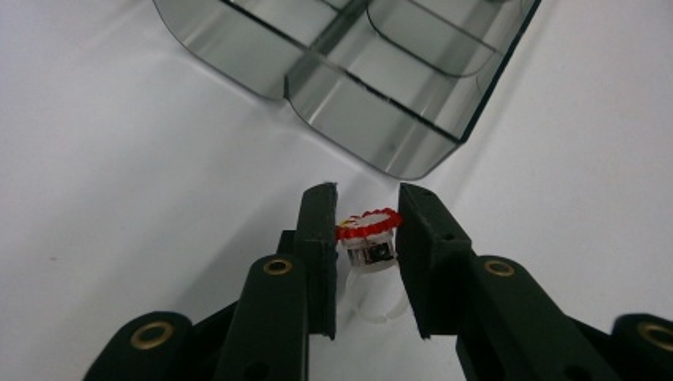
Q1. Would the spot at pixel [615, 127] be farther from the viewpoint than the spot at pixel [472, 253]?
A1. Yes

Q2. Is the spot at pixel [269, 129] nearer the camera than the spot at pixel [288, 42], or is it the reverse?
A2. The spot at pixel [288, 42]

Q3. Between the spot at pixel [615, 127] and the spot at pixel [608, 242], how far is it (centimetres)? Roughly is fine. Spell it out.
A3. Six centimetres

Q4. What's the distance to the spot at pixel [608, 242] from the camera position (centimetres)? Roughly is fine. Spell it out.
A4. Fifteen centimetres

Q5. Need to know the nearer one: the spot at pixel [210, 86] or the spot at pixel [483, 313].
A5. The spot at pixel [483, 313]

